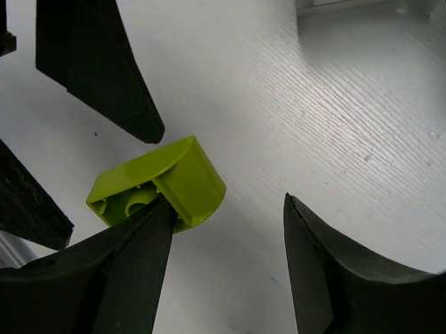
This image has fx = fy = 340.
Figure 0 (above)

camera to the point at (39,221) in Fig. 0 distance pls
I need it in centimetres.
12.3
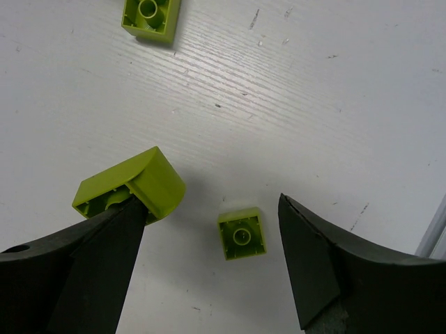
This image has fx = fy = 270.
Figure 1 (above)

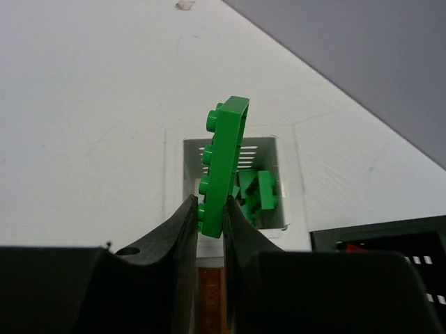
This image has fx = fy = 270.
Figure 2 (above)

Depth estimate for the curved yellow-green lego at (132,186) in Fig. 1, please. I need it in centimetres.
12.9
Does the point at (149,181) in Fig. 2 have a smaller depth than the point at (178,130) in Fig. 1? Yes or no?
No.
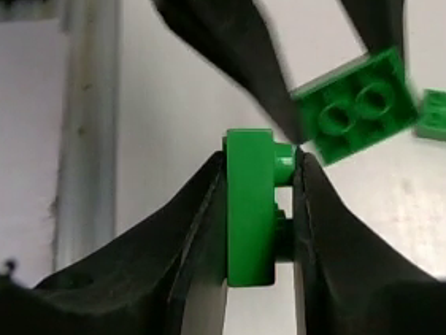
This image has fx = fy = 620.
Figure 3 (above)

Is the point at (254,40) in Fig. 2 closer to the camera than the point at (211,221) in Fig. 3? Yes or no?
No.
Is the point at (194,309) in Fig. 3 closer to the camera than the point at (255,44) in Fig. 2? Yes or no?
Yes.
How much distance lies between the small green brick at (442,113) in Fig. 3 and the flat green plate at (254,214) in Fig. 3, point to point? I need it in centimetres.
35.0
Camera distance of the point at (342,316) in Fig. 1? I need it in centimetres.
7.2
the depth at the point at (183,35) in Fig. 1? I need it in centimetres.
20.6
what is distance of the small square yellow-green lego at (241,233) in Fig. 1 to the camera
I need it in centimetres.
20.8
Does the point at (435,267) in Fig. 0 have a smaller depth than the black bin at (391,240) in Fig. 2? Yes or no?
No.
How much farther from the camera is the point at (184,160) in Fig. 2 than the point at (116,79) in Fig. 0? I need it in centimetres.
4.7
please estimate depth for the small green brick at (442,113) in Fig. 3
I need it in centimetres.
43.7
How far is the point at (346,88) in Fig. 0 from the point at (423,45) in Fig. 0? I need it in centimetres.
6.9
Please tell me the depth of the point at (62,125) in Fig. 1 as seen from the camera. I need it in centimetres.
22.2
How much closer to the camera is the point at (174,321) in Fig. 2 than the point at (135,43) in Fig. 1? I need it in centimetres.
13.5
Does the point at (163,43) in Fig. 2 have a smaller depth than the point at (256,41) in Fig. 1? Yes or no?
No.
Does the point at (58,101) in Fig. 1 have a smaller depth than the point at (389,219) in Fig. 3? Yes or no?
Yes.
